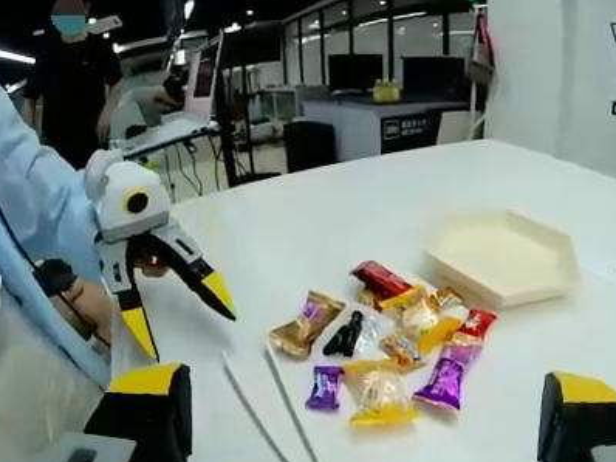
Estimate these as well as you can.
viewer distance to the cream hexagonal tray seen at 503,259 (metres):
0.4
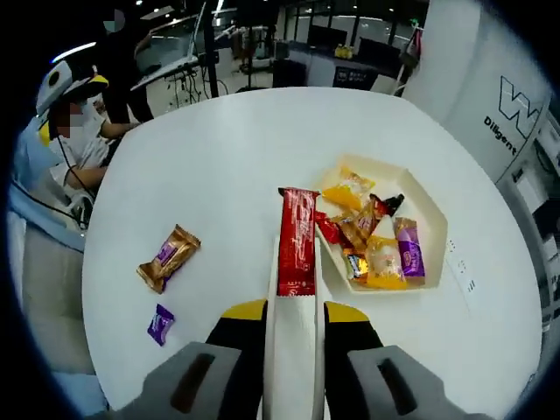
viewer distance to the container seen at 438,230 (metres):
0.2
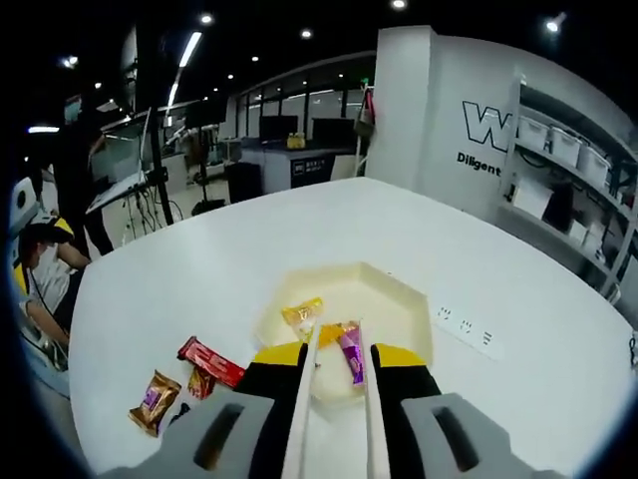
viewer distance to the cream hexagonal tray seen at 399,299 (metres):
0.3
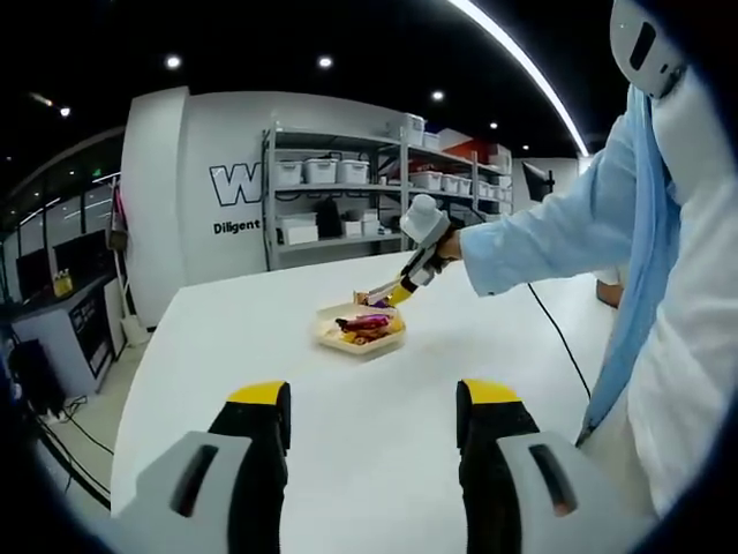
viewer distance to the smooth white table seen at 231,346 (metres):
0.5
